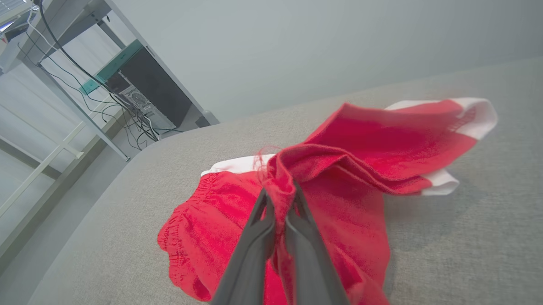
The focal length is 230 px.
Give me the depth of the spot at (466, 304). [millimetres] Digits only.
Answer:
117
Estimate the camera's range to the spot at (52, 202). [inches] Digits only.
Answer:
59.5
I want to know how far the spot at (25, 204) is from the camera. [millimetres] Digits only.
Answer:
1449
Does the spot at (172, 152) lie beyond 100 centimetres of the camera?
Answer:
no
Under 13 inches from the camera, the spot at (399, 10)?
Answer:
no
